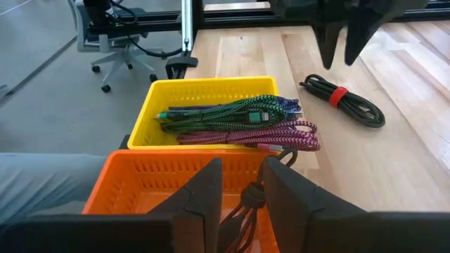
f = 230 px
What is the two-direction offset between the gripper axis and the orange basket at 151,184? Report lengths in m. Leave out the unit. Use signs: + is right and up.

[-0.083, -0.078]

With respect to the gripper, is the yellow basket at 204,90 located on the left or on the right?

left

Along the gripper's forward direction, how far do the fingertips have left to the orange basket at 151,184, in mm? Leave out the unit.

99

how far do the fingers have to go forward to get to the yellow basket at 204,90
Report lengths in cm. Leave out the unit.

18.9

